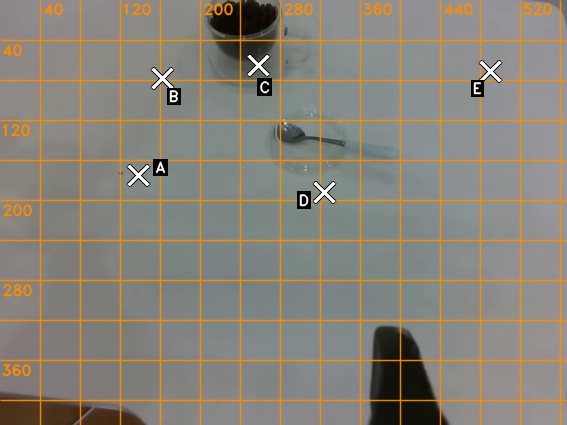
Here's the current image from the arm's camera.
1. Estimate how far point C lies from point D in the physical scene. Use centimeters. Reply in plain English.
I'd say 20.2 cm.
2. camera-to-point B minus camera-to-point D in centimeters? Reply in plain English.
Around 9.3 cm, I think.
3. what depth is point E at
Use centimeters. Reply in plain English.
About 64.2 cm from the camera.
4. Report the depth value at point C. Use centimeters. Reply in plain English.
Somewhere near 66.2 cm.
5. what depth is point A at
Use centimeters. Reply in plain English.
It's roughly 58.1 cm from the lens.
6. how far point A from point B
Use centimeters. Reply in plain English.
Approximately 14.5 cm.
